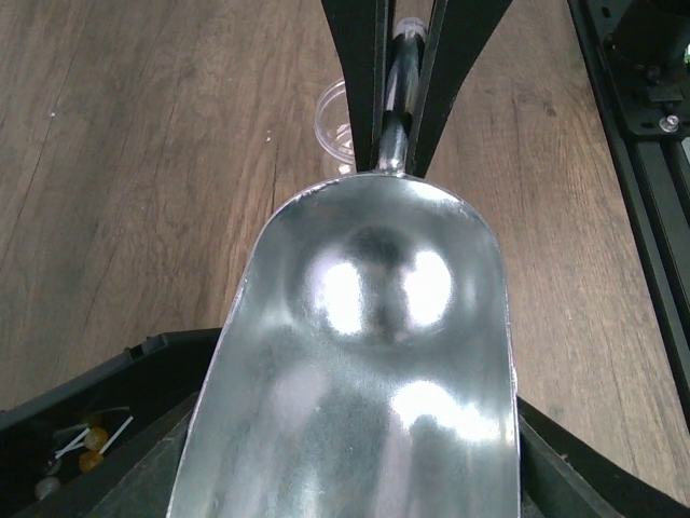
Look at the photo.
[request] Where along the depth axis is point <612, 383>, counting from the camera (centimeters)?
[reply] It's roughly 29.9 centimeters from the lens.
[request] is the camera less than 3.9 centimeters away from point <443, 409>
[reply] no
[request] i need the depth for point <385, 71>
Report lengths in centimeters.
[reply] It's roughly 10.7 centimeters from the lens.
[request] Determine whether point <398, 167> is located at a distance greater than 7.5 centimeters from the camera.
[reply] yes
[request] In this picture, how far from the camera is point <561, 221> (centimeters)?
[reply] Somewhere near 35.0 centimeters.
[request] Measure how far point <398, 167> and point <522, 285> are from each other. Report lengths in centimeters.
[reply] It's about 25.2 centimeters.
